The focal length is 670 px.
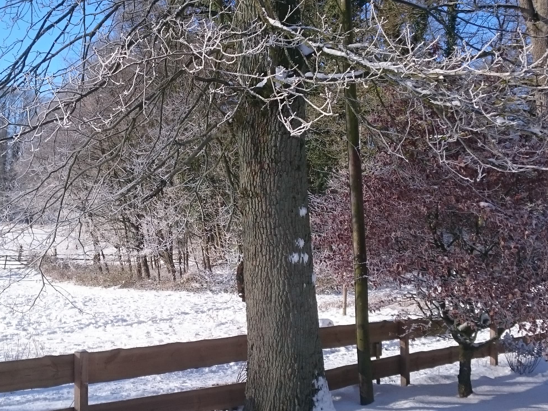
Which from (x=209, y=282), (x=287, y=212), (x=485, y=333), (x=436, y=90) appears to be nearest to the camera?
(x=436, y=90)

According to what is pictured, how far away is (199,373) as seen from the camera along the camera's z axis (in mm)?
9086

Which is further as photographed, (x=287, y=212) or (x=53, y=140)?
(x=53, y=140)

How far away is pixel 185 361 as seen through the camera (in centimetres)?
616

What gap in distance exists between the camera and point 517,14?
12178 millimetres

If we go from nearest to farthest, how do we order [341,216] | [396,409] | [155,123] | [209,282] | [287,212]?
[287,212] < [396,409] < [341,216] < [155,123] < [209,282]

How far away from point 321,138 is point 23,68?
1047 cm

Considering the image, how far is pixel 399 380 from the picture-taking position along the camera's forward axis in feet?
28.9

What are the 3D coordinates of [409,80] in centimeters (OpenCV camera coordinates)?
(94, -88, 485)

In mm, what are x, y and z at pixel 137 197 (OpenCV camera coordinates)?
(-1669, -92, 8100)

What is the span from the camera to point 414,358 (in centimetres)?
826

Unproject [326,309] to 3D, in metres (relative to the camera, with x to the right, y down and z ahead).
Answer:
(1.25, 2.52, 16.55)

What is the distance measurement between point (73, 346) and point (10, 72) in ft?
20.6

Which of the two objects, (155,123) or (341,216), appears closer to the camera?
(341,216)

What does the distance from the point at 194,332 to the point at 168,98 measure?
4.56 metres

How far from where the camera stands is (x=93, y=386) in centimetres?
833

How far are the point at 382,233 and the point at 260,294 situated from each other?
2.07 meters

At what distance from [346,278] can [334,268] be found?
0.21m

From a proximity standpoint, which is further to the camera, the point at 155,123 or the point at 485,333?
the point at 485,333

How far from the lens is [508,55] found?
7032 millimetres

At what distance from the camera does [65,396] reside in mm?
7806

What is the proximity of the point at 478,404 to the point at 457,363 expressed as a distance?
252 centimetres

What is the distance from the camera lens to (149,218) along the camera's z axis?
734 inches
